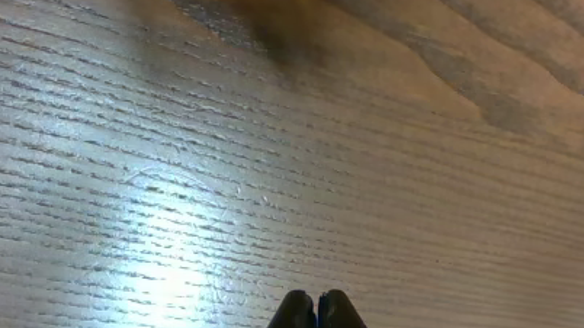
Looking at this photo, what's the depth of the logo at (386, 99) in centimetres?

This image doesn't seem to have a logo in it.

